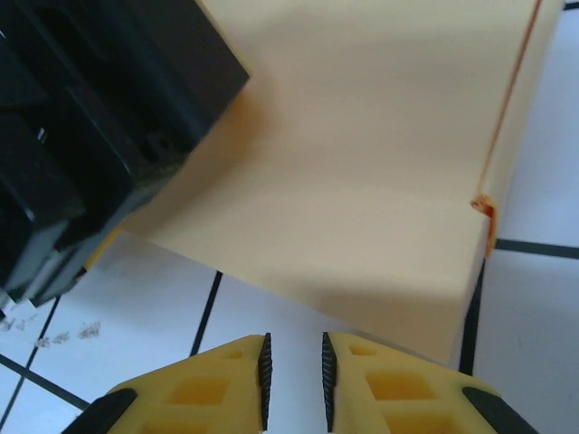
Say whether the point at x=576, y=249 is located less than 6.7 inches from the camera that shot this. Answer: yep
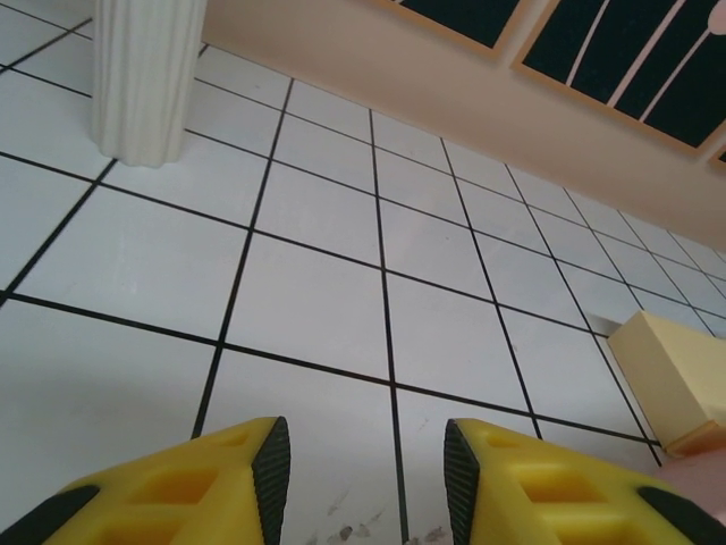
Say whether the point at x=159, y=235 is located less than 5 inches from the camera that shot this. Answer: nope
